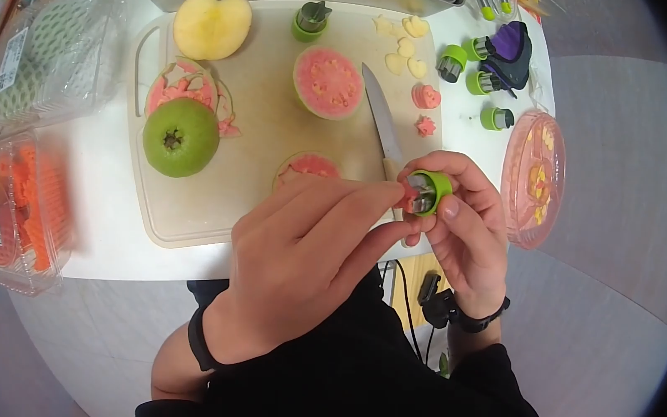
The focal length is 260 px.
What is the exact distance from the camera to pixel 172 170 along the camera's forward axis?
0.180 m

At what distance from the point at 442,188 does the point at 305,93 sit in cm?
12.3

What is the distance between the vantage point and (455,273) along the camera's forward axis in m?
0.219

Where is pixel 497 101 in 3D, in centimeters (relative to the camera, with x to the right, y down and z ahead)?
(24.8, -15.6, 30.0)

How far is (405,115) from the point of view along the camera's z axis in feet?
0.841

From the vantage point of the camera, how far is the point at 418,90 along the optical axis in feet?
0.803

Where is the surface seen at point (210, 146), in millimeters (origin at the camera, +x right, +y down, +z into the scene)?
(-104, -54, 197)

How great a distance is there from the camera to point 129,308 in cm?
88.0

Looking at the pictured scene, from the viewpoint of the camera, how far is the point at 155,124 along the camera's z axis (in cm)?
16.1

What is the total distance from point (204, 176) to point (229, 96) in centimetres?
7.5

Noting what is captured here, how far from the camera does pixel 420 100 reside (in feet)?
0.801

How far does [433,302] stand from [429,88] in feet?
0.766

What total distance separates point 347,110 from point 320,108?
2.7 cm

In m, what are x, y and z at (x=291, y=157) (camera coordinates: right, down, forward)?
(-0.038, -0.047, 0.231)

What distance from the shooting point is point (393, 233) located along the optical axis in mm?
155

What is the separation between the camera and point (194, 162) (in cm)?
18.7

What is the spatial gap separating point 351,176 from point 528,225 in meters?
0.400

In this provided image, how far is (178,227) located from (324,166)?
0.497ft
